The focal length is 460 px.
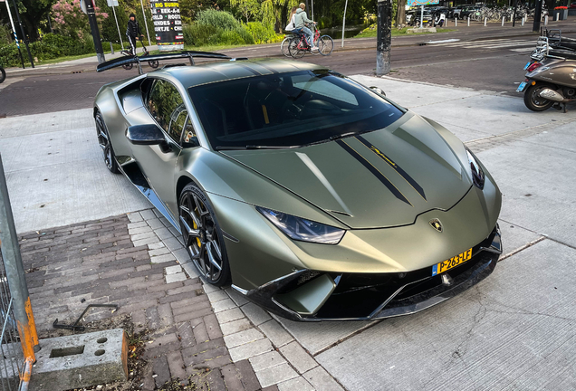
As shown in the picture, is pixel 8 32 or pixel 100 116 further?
pixel 8 32

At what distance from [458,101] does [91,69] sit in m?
14.1

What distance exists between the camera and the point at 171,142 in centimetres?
352

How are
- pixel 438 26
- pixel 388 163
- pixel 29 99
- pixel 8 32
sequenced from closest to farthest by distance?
pixel 388 163 → pixel 29 99 → pixel 8 32 → pixel 438 26

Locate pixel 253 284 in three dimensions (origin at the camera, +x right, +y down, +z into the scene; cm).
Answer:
(-20, 50, 258)

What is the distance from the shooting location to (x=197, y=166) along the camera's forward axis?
307 cm

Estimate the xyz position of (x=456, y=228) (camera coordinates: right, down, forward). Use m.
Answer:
(0.92, 0.18, 2.54)

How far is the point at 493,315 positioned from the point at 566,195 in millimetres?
2087

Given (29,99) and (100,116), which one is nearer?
(100,116)

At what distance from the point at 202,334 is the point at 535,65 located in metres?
7.28

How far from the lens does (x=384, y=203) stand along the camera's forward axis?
2.58 meters

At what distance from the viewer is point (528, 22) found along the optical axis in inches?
1400

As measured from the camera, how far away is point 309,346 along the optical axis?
253 centimetres

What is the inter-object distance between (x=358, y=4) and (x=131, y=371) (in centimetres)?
5001

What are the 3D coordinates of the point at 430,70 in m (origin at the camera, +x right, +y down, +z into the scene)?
(3.86, -3.39, 12.47)

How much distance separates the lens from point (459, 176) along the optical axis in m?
2.92

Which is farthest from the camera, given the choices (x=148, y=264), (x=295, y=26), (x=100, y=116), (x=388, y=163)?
(x=295, y=26)

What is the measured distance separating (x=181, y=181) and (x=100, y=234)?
1.27m

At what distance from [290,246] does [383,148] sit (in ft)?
3.55

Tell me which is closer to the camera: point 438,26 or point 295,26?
point 295,26

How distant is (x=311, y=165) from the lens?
2.85 meters

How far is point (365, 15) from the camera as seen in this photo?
49938mm

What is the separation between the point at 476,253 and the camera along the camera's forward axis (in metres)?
2.60
